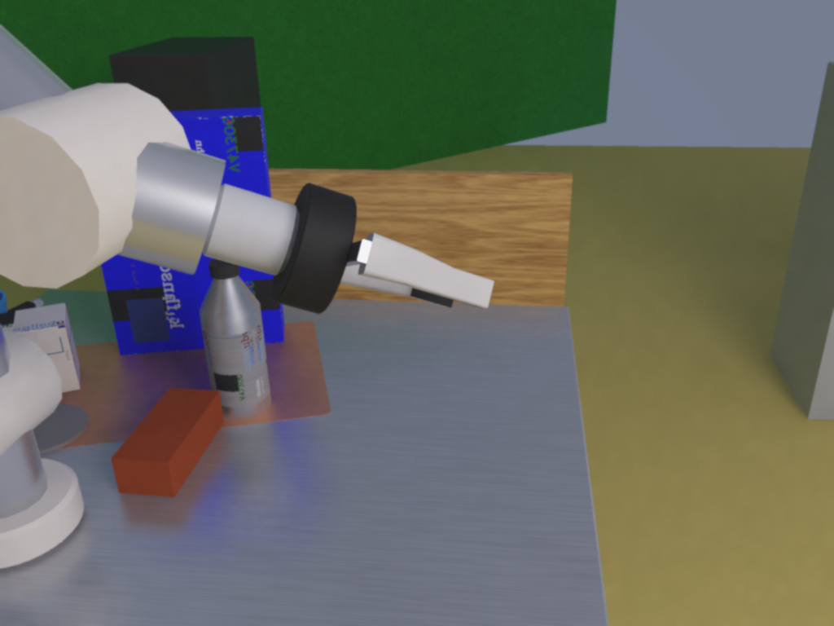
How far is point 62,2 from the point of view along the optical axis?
3320 mm

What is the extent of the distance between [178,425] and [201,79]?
1962mm

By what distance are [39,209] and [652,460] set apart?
1.888 meters

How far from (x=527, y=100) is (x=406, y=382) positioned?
15.126 ft

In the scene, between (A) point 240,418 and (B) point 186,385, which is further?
(B) point 186,385

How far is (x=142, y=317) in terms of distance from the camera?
3.116 feet

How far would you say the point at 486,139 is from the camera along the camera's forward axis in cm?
508.2

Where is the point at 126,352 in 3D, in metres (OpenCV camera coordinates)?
(-0.361, 0.049, 0.967)

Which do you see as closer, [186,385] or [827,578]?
[186,385]

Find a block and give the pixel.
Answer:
(168, 443)

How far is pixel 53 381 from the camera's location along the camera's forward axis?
0.653 meters

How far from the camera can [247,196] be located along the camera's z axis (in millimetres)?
430

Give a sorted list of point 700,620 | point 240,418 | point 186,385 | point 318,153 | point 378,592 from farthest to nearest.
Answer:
point 318,153, point 700,620, point 186,385, point 240,418, point 378,592

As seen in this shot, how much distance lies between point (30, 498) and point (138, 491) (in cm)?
9.5

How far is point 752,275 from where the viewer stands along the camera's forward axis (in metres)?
3.114

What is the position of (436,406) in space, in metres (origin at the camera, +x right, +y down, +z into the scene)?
(0.022, 0.102, 0.849)

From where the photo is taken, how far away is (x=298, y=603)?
0.598m

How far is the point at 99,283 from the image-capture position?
10.433 ft
